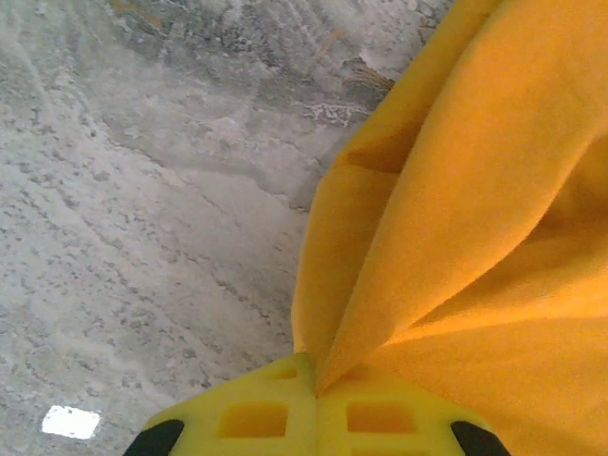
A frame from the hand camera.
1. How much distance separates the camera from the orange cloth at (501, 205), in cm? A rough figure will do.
12 centimetres
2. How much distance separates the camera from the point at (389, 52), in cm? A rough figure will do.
13 centimetres
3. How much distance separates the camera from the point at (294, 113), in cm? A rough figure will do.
13 centimetres
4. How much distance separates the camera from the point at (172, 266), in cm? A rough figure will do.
12 centimetres
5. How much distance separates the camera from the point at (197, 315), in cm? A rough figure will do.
12 centimetres
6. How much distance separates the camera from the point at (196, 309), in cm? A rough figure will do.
12 centimetres
